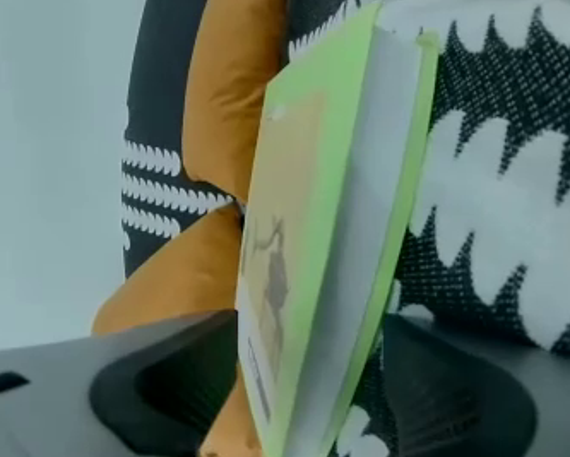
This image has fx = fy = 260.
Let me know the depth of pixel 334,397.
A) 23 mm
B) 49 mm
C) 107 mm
C
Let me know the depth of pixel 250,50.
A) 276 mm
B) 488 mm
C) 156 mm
A
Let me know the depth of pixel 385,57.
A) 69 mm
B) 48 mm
A
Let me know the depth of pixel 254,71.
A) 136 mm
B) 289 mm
B
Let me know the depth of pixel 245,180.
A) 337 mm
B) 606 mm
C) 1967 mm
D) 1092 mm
A
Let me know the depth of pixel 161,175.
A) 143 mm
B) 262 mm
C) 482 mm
C
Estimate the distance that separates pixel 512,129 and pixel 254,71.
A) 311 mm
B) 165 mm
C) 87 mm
A
